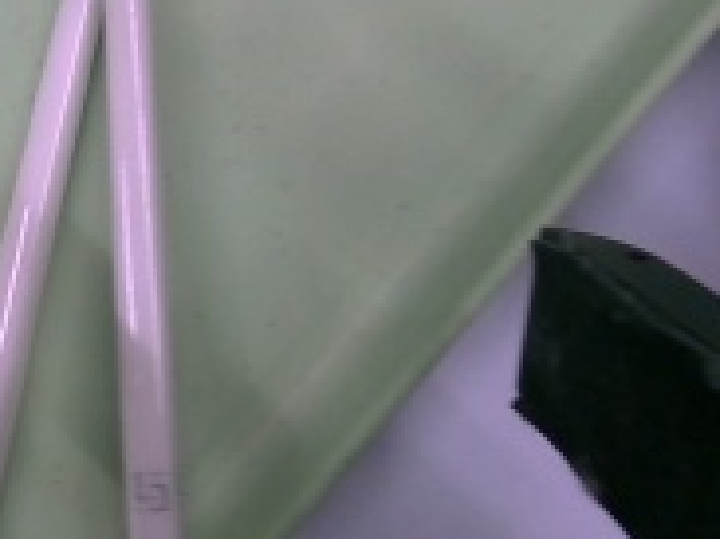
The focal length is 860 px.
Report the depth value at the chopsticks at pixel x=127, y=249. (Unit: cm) I'd estimate 11.9 cm.
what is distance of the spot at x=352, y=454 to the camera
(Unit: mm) The spot at x=352, y=454 sits about 119 mm away.
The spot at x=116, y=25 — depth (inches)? That's 4.8 in.
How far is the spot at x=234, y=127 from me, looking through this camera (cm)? Depth: 12.6 cm.
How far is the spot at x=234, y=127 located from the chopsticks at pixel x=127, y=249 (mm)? Looks like 24 mm.
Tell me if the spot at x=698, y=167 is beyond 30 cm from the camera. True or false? false
